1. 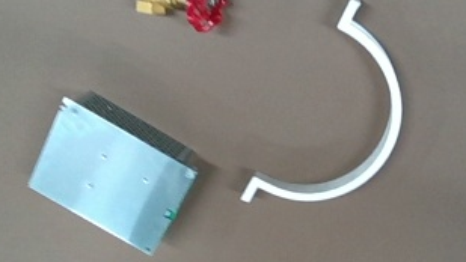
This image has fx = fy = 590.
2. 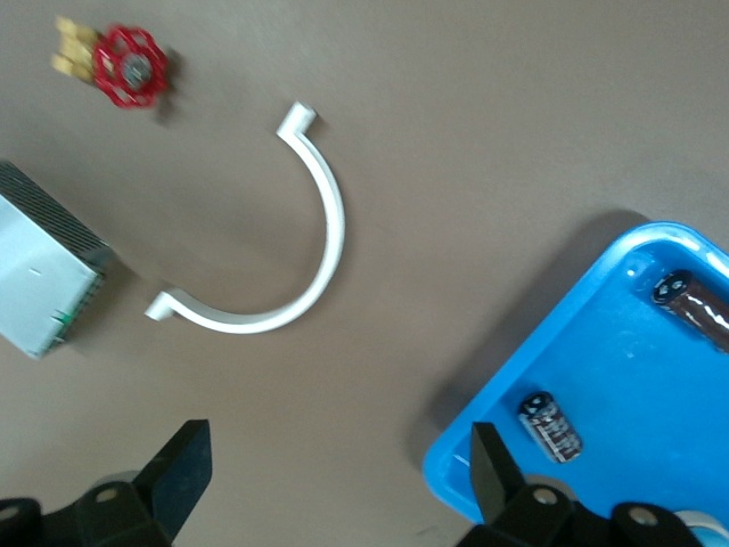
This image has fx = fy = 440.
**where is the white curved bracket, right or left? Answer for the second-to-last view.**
right

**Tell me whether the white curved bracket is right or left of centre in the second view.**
left

